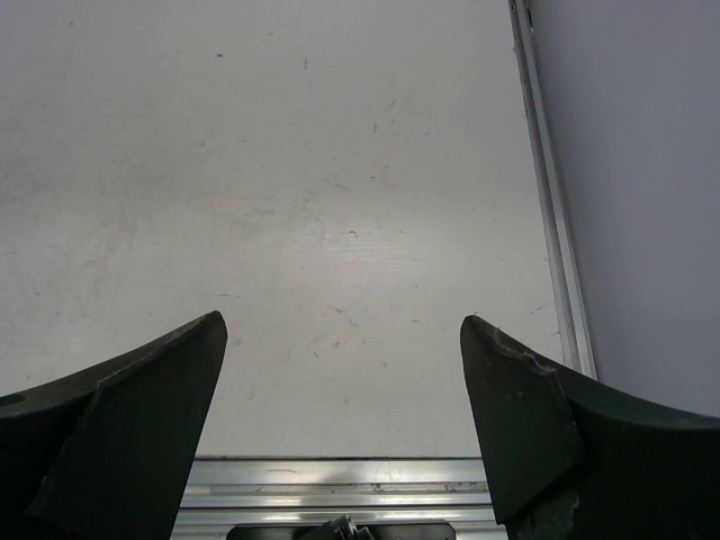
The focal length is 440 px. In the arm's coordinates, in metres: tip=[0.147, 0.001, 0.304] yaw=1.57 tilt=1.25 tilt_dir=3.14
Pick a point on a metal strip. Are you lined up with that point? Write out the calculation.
Metal strip: pixel (564, 269)
Where the gripper would land if lowered straight down: (352, 403)
Gap right in the picture ~ 0.227 m
Gap up in the picture ~ 0.140 m
Picture right, in the arm's axes = (cos(yaw), sin(yaw)) = (cos(1.57), sin(1.57)) = (0.001, 1.000)
Picture up, in the arm's axes = (-sin(yaw), cos(yaw)) = (-1.000, 0.001)
Move = gap right * picture right + gap up * picture up = 0.227 * (0.001, 1.000) + 0.140 * (-1.000, 0.001) = (-0.140, 0.227) m
Goal = tip + move = (0.147, 0.001) + (-0.140, 0.227) = (0.007, 0.228) m
Length of the move = sqrt((-0.140)**2 + 0.227**2) = 0.267 m
Lined up (within 0.02 m)? 0.267 >= 0.02, so no
